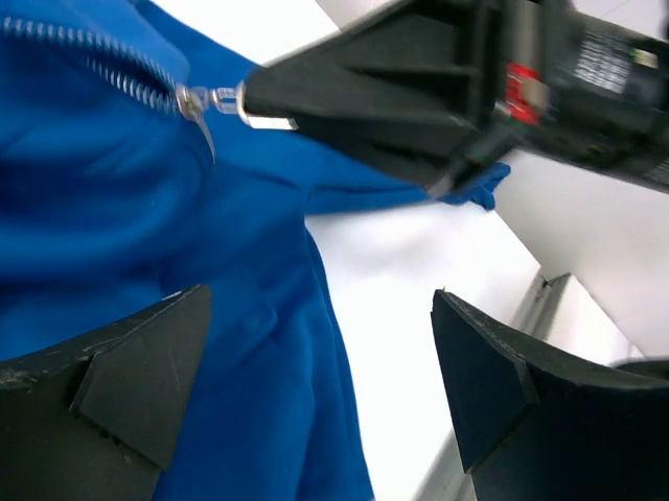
does the point at (647, 411) exceed 0.07 m in distance from the camera
Answer:
nope
depth from camera for the point at (459, 294)
Use m.
Answer:
0.454 m
How far is it from the point at (234, 469) over to the point at (450, 170), in m?
Answer:
0.199 m
